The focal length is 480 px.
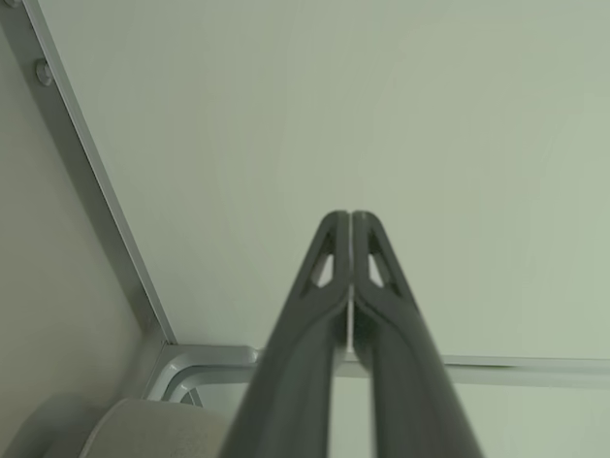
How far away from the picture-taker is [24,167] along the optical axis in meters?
0.666

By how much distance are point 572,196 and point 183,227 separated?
577 mm

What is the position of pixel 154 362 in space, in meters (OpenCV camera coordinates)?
(-0.311, 0.277, 1.015)

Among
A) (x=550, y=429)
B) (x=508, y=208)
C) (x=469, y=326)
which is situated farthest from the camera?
(x=550, y=429)

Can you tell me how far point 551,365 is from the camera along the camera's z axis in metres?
0.838

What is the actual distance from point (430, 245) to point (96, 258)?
1.834 feet

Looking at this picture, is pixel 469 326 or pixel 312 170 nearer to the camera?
pixel 312 170

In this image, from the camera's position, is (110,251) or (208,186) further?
(110,251)

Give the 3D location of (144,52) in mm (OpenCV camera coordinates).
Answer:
(-201, -223, 587)

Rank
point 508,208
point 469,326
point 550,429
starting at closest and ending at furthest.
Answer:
point 508,208 < point 469,326 < point 550,429

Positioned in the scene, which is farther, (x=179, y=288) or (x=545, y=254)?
(x=179, y=288)

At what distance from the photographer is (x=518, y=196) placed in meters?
0.633

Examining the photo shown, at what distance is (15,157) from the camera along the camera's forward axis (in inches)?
25.57

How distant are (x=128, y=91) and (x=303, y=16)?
10.13 inches

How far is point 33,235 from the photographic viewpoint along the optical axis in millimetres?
683

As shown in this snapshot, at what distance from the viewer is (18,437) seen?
662 mm

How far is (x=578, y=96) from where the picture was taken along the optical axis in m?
0.534

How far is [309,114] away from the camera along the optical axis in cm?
60.4

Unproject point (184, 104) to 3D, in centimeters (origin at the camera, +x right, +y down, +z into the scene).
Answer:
(-15.8, -16.7, 62.3)

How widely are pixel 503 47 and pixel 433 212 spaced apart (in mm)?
246

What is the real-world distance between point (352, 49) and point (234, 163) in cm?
23.3

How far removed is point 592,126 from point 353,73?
307mm

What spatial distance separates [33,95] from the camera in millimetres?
676
